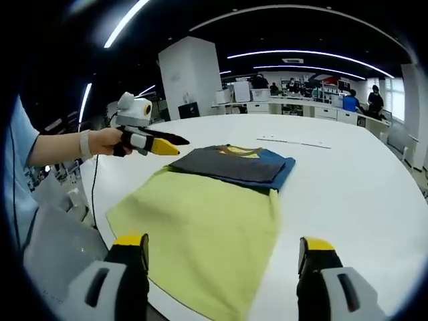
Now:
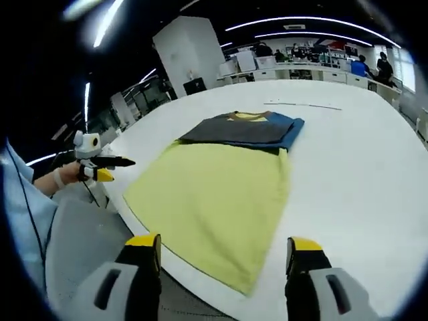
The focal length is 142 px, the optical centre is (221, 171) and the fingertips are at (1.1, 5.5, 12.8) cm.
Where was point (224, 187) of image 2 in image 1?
[212, 224]
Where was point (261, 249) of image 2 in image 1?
[249, 288]
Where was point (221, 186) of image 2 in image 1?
[210, 223]
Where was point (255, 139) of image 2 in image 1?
[246, 177]
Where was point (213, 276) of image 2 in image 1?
[200, 312]
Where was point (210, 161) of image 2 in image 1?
[199, 195]
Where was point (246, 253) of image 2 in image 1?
[234, 292]
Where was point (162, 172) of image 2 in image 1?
[149, 199]
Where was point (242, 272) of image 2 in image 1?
[230, 310]
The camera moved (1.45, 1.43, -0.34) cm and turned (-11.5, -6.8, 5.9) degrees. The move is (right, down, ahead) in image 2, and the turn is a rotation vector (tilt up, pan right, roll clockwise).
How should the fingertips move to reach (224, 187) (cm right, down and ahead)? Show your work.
In image 1: (212, 224)
Lens distortion: small
With the camera's turn undone = (212, 224) rotated by (11.5, 6.8, -5.9) degrees = (233, 193)
Shift in x = 233 − 224 = 9 px, too small to triangulate
Depth ≈ 23.1 cm
Right of the camera = (x − centre x) × depth / focal length = (224 − 221) × 23.1 / 142 = 0.5 cm
Down from the camera = (y − centre y) × depth / focal length = (187 − 171) × 23.1 / 142 = 2.6 cm
From the fingertips = (right, down, depth) − fingertips = (0.5, 2.6, 23.1) − (1.1, 5.5, 12.8) = (-0.6, -2.9, 10.3) cm
Between the fingers? no
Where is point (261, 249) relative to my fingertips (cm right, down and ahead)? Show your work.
In image 1: (249, 288)
Lens distortion: too large to triangulate
Depth ≈ 14.3 cm
Right of the camera ≈ 4.6 cm
Down from the camera ≈ 9.1 cm
From the fingertips = (right, down, depth) − fingertips = (4.6, 9.1, 14.3) − (1.1, 5.5, 12.8) = (3.5, 3.6, 1.5) cm
Between the fingers? no
